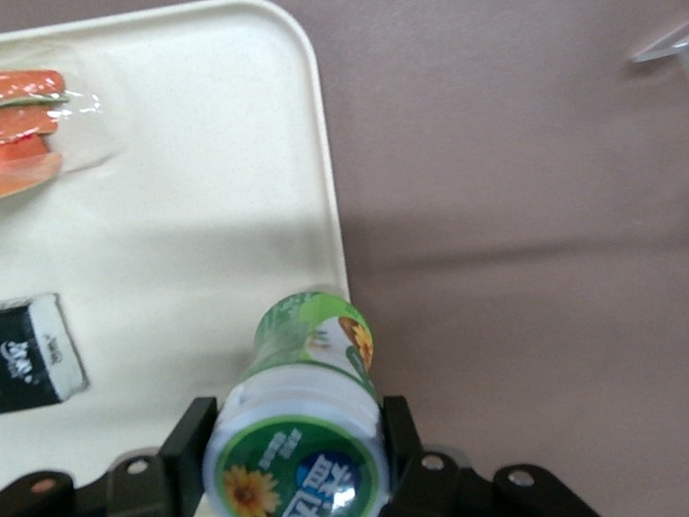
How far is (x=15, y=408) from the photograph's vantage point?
236 millimetres

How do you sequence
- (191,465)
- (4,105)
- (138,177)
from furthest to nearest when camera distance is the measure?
(138,177) → (4,105) → (191,465)

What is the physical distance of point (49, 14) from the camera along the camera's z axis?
0.221m

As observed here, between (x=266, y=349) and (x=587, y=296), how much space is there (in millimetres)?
176

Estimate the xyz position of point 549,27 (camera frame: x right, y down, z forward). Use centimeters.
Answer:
(9.5, -10.7, 22.1)

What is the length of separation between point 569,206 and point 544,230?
1.6 cm

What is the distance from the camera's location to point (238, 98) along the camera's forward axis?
0.226m

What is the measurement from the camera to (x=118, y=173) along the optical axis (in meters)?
0.235

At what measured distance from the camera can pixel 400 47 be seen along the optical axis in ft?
0.733

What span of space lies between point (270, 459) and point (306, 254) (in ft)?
0.417

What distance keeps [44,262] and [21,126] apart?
73mm

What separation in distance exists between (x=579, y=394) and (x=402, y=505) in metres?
0.214

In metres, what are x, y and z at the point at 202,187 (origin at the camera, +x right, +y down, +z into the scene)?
(-0.071, -0.036, 0.236)

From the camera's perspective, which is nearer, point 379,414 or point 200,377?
point 379,414

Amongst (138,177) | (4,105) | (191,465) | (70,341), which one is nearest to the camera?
(191,465)

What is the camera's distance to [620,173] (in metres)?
0.236

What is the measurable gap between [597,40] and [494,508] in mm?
215

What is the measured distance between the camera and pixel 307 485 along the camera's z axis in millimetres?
132

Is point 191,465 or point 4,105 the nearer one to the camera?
point 191,465

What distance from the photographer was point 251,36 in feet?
0.719

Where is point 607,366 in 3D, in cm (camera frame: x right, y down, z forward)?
(14.2, 5.8, 26.0)

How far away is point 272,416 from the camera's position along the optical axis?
0.127m

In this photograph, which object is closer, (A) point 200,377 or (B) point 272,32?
(B) point 272,32
